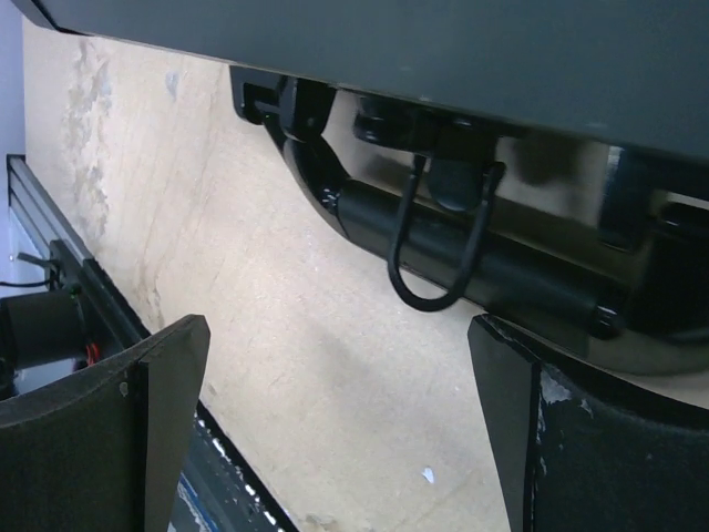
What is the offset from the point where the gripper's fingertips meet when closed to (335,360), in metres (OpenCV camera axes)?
(-0.004, 0.024, 0.064)

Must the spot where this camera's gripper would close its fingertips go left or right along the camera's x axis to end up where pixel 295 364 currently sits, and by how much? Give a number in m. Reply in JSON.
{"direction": "left", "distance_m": 0.024}

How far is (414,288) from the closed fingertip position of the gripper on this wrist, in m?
0.04

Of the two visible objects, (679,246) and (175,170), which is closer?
(679,246)

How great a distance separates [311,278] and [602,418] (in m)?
0.15

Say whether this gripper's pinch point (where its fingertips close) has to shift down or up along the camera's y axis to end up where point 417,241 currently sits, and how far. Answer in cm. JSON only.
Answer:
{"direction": "up", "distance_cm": 2.5}

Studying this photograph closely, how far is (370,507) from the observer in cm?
21.0

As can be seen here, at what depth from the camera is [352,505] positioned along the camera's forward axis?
21.8 cm

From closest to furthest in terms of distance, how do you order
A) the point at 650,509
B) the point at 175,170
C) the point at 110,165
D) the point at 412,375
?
the point at 650,509 < the point at 412,375 < the point at 175,170 < the point at 110,165

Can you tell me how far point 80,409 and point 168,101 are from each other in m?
0.26

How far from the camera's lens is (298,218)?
21.8 cm

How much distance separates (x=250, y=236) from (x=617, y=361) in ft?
0.59

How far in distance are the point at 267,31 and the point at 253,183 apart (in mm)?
167

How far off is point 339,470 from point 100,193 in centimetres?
30.7

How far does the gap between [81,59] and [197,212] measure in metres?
0.21

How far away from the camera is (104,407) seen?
8.3 cm

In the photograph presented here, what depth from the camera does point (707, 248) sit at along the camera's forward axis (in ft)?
0.26

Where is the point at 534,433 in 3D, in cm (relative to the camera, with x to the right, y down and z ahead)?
(3.7, 3.5, 10.0)

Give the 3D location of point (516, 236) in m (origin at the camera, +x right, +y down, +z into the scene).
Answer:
(0.049, -0.009, 0.146)

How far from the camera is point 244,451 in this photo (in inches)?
11.04

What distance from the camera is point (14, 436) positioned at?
61mm

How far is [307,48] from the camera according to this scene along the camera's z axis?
0.238 ft

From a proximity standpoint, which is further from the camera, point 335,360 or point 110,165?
point 110,165

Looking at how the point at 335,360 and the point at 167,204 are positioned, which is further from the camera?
the point at 167,204

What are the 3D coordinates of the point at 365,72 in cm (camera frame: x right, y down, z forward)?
(0.1, -2.7, 6.7)

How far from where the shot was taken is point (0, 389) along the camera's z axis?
0.36 metres

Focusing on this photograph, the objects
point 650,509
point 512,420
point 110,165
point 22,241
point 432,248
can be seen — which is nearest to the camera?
point 650,509
